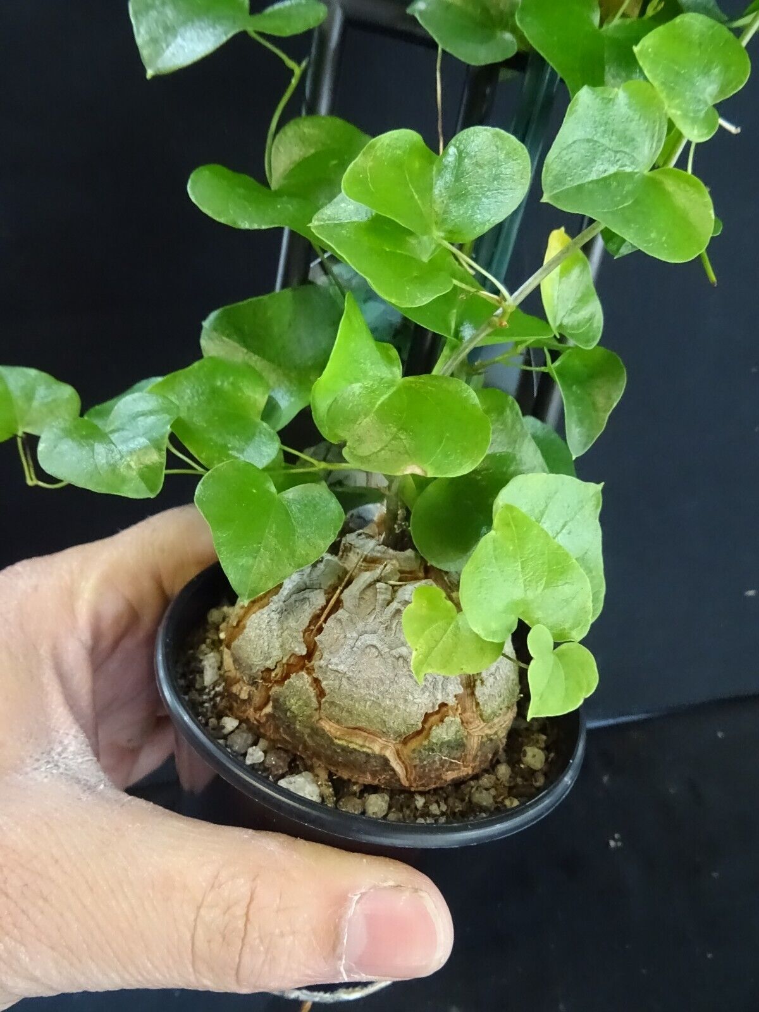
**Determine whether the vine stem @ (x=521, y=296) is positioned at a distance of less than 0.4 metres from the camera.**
yes

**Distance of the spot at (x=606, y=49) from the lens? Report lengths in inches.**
about 7.6 inches

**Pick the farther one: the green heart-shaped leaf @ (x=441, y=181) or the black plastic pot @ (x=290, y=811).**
the black plastic pot

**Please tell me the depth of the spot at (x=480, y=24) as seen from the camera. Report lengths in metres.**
about 0.212 metres

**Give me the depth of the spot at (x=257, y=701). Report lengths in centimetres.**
about 24.7 centimetres

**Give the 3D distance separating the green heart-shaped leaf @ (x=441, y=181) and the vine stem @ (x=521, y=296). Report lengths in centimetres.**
about 2.6 centimetres

